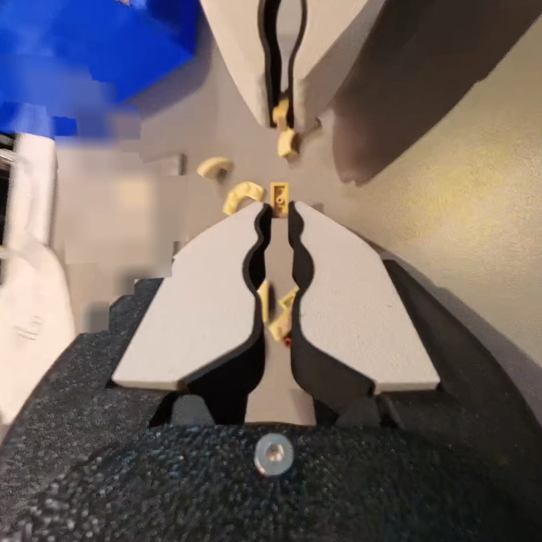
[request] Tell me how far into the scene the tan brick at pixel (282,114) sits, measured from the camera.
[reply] 103 millimeters
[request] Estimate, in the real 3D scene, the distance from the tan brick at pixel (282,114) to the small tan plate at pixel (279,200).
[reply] 43 millimeters
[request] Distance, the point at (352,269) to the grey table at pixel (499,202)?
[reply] 66 millimeters
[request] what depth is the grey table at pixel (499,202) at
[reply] 111 millimeters
